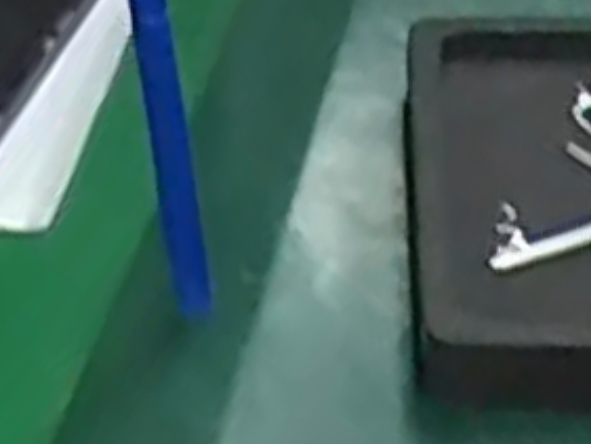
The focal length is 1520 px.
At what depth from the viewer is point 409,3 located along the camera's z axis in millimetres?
543

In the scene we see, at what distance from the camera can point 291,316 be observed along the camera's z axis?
40.6cm

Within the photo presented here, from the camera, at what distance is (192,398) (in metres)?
0.383

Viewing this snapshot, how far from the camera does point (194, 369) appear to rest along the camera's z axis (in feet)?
1.280

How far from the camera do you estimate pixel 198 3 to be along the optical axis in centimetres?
57.0

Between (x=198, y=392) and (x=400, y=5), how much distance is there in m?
0.207

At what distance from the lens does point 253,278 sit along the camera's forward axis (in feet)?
1.361

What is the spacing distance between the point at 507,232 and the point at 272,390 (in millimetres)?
80

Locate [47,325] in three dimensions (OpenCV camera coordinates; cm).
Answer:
(-7.2, 3.0, 44.2)

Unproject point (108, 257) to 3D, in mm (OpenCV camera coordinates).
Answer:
(-54, 10, 438)

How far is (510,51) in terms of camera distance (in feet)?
1.548

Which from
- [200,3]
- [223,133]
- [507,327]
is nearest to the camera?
[507,327]

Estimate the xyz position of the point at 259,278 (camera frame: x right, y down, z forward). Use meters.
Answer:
(-0.010, 0.015, 0.415)

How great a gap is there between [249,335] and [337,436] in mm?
43

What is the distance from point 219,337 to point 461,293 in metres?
0.063

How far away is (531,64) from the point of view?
468mm

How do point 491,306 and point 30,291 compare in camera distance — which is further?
point 30,291

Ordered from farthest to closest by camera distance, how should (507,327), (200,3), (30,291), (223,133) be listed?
(200,3)
(223,133)
(30,291)
(507,327)

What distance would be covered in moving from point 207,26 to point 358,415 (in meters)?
0.221

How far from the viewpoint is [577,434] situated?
0.368 metres

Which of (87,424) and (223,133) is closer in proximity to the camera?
(87,424)
